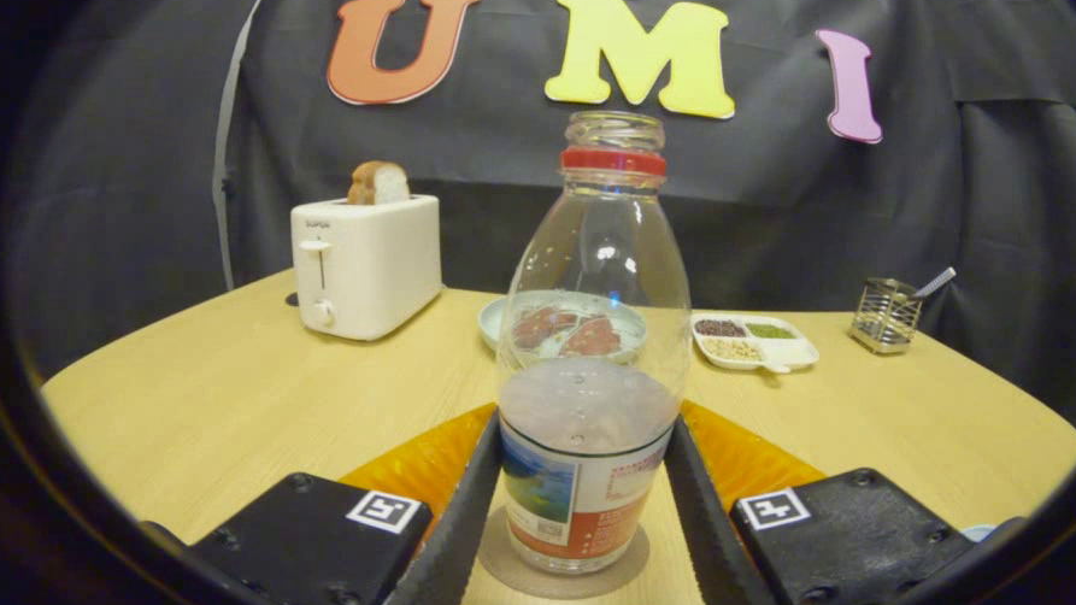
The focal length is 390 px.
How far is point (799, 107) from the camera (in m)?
0.649
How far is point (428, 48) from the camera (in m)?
0.603
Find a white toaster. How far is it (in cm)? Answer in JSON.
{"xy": [364, 266], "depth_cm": 36.2}
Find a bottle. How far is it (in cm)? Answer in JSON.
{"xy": [593, 375], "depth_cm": 10.0}
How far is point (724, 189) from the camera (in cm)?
66.5
